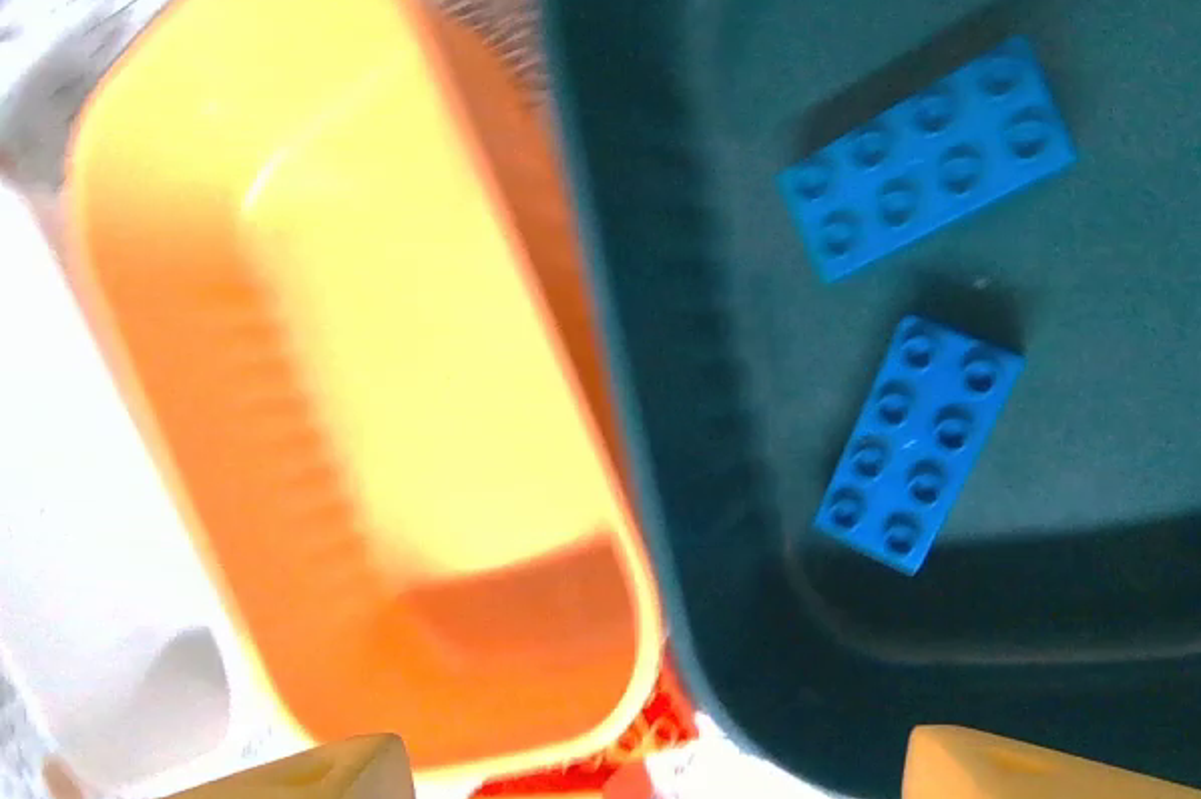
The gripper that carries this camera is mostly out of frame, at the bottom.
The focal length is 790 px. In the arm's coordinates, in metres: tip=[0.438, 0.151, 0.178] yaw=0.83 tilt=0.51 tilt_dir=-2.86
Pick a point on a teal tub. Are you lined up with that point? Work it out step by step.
Teal tub: at (1125, 388)
Spot straight below the gripper: (867, 510)
Gap right in the image ≈ 0.062 m
Gap up in the image ≈ 0.033 m
Image right, in the arm's axes = (cos(yaw), sin(yaw)) = (cos(0.83), sin(0.83)) = (0.675, 0.738)
Image up, in the arm's axes = (-sin(yaw), cos(yaw)) = (-0.738, 0.675)
Move = gap right · image right + gap up · image up = 0.062 · (0.675, 0.738) + 0.033 · (-0.738, 0.675) = (0.017, 0.068) m
Target = tip + move = (0.438, 0.151) + (0.017, 0.068) = (0.455, 0.219) m
Distance to move = √(0.017² + 0.068²) = 0.070 m
Lined up (within 0.02 m)? 0.070 ≥ 0.02, so no
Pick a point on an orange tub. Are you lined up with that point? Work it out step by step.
Orange tub: at (302, 328)
Spot straight below the gripper: (867, 510)
Gap right in the image ≈ -0.217 m
Gap up in the image ≈ 0.054 m
Image right, in the arm's axes = (cos(yaw), sin(yaw)) = (cos(0.83), sin(0.83)) = (0.675, 0.738)
Image up, in the arm's axes = (-sin(yaw), cos(yaw)) = (-0.738, 0.675)
Move = gap right · image right + gap up · image up = -0.217 · (0.675, 0.738) + 0.054 · (-0.738, 0.675) = (-0.186, -0.124) m
Target = tip + move = (0.438, 0.151) + (-0.186, -0.124) = (0.252, 0.027) m
Distance to move = √((-0.186)² + (-0.124)²) = 0.224 m
Lined up (within 0.02 m)? 0.224 ≥ 0.02, so no
